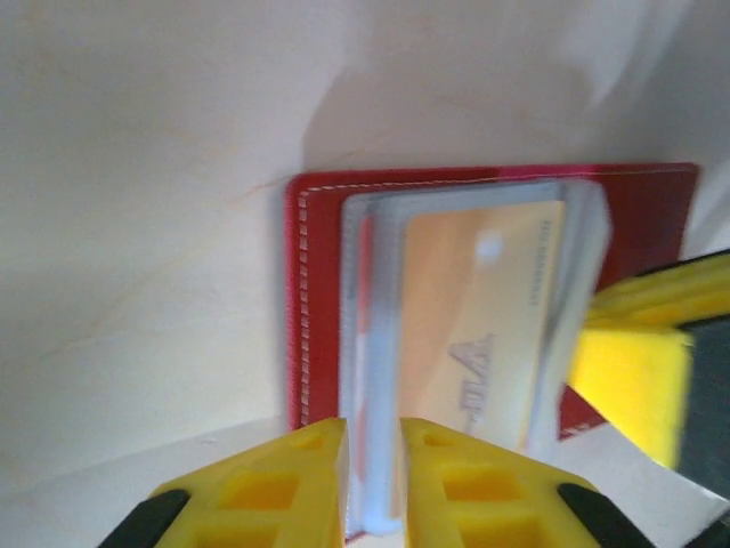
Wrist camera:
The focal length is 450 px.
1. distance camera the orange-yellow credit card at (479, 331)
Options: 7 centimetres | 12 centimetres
12 centimetres
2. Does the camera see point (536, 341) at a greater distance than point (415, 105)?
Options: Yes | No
Yes
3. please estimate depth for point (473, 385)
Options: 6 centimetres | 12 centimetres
12 centimetres
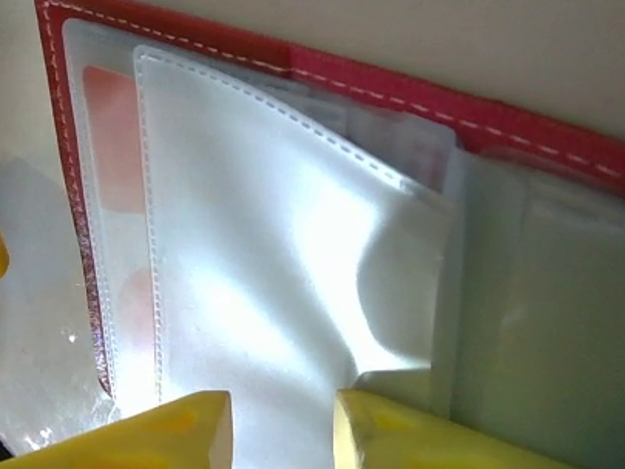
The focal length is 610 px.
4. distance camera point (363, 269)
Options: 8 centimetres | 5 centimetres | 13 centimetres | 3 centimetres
8 centimetres
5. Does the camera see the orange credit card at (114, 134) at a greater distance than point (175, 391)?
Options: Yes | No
No
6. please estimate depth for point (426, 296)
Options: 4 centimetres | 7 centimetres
7 centimetres
